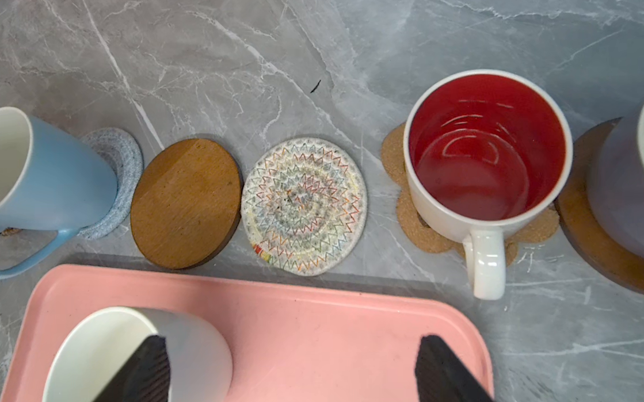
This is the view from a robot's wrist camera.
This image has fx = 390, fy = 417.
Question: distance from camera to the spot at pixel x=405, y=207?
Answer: 299 mm

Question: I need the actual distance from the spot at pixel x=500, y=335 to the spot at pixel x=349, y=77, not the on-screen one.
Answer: 215 mm

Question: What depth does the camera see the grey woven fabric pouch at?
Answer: grey woven fabric pouch not found

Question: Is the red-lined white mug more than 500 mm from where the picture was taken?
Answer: nope

